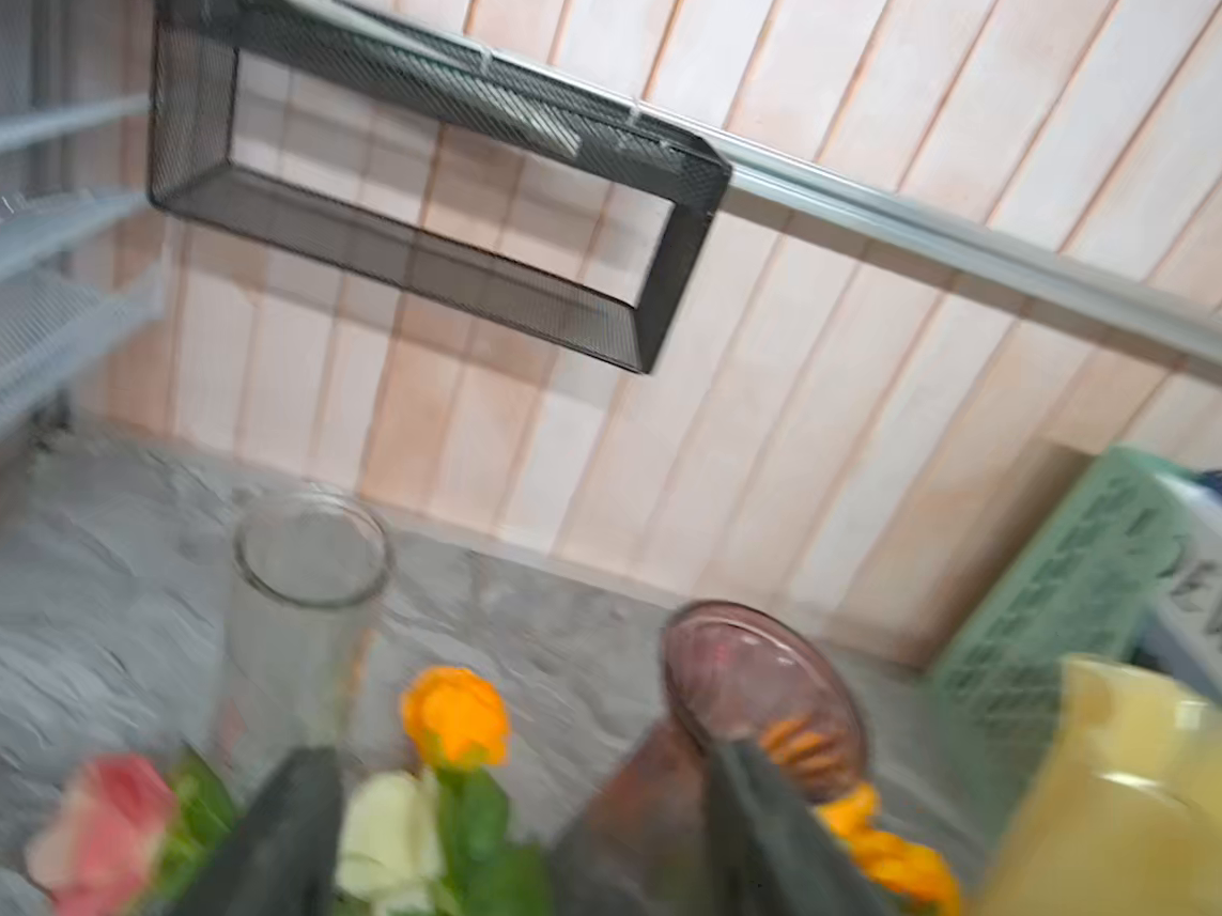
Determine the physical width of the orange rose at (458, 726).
67 mm
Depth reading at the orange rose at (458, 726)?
441 mm
